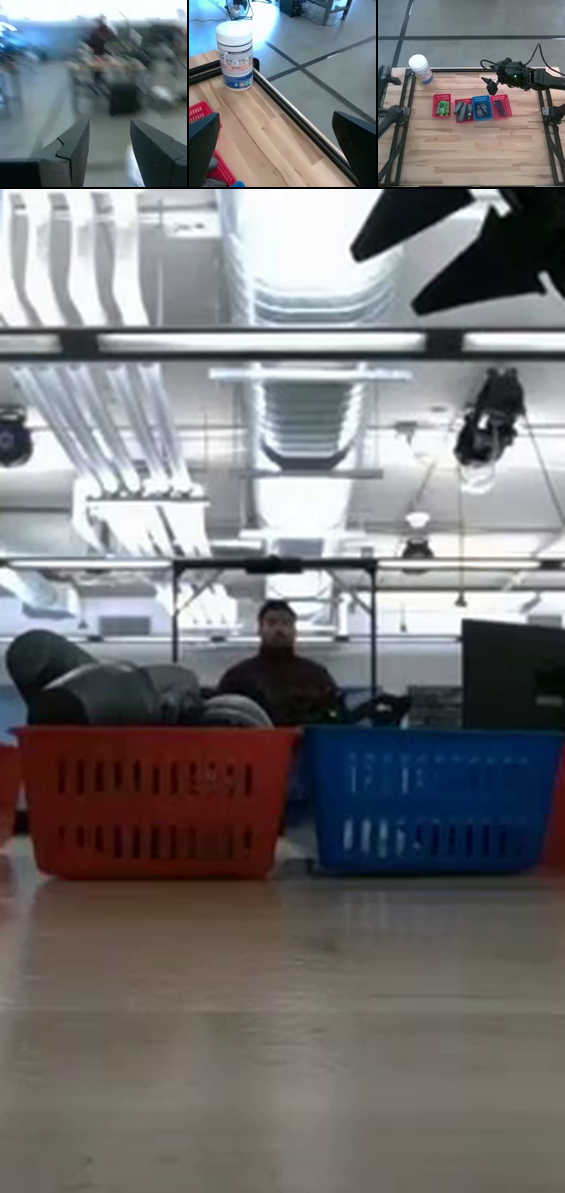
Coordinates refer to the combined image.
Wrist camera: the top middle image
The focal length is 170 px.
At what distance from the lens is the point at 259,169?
408 millimetres

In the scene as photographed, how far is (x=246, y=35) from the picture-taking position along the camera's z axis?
46.7 cm

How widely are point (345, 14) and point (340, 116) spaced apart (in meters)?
4.199

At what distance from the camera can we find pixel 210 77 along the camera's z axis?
616 mm

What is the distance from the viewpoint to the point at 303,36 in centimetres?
300.2

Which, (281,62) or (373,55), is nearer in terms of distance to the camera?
(281,62)

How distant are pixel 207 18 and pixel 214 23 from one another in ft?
0.803

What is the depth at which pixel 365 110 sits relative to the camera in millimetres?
1902

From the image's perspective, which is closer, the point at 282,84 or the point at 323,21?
the point at 282,84

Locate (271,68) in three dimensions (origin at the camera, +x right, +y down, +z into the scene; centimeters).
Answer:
(-14.8, -32.9, 225.5)

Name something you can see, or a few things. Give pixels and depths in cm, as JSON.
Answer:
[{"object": "big white-lidded jar", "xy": [235, 54], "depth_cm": 47.7}]

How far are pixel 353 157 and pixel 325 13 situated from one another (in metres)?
3.725

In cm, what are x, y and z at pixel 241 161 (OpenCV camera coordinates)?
(-10.4, 17.1, 41.5)

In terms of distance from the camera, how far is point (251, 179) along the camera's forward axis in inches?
15.31

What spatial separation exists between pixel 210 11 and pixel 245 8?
804 mm

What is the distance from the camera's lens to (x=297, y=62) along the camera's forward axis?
242.4 centimetres

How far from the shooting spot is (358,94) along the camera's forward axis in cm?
208.4

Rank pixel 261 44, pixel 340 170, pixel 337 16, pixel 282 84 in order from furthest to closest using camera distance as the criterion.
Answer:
pixel 337 16, pixel 261 44, pixel 282 84, pixel 340 170
